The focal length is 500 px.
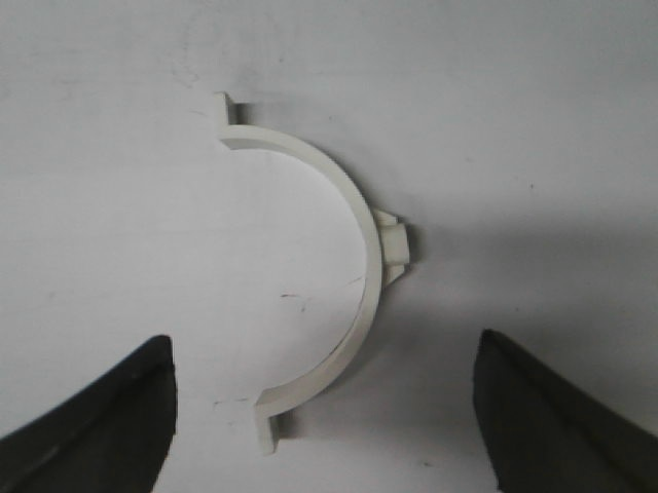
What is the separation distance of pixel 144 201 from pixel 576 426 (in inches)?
8.10

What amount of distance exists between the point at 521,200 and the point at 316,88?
10.7 cm

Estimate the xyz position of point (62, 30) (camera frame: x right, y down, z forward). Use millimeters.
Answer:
(-124, -96, 240)

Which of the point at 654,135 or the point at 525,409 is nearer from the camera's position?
the point at 525,409

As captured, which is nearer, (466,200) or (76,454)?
(76,454)

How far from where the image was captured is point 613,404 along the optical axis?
225mm

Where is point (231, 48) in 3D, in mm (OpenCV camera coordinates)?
(-44, -87, 237)

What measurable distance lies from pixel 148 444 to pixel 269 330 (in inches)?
5.51

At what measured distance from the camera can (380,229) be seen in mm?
219

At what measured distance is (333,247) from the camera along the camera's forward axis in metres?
0.232

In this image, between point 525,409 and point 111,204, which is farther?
point 111,204

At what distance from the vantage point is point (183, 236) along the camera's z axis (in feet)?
0.768

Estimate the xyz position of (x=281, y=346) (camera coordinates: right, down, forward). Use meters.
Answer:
(-0.020, 0.051, 0.231)

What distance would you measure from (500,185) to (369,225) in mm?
65

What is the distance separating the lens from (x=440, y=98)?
9.16 inches

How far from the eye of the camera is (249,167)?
234 millimetres

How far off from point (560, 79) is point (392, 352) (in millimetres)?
145

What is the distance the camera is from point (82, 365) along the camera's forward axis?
0.233m

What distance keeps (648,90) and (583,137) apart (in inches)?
1.42

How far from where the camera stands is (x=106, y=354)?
0.233 metres

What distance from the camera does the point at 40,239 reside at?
0.236 meters
